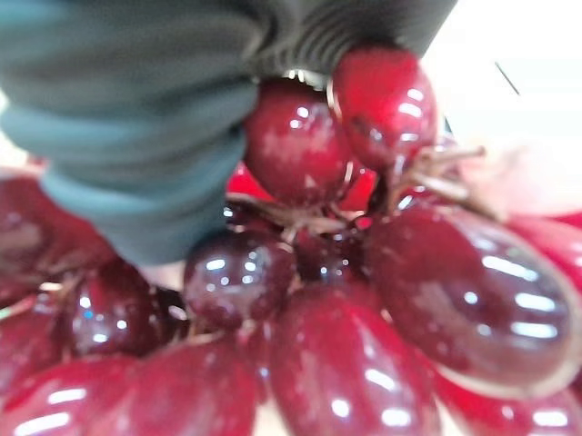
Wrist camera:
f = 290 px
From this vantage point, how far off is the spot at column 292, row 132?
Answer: 64 millimetres
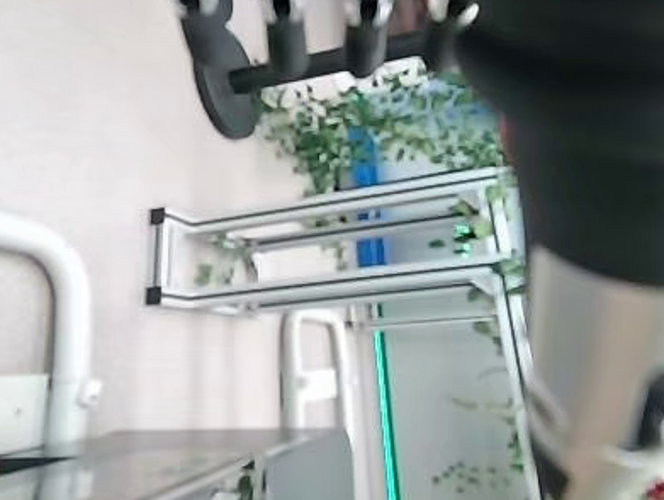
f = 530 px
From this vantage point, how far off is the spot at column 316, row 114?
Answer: 1591 millimetres
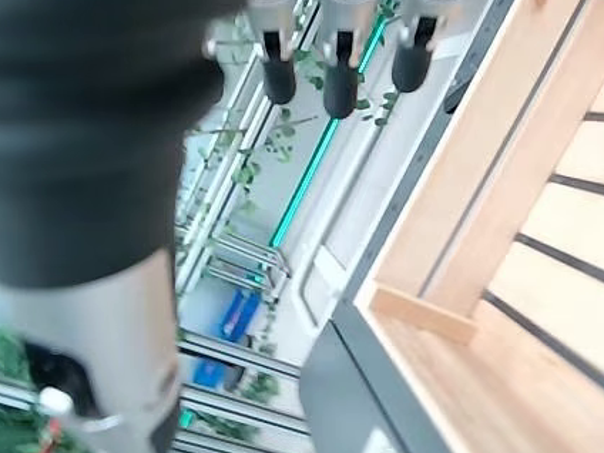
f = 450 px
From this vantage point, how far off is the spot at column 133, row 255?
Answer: 74 millimetres
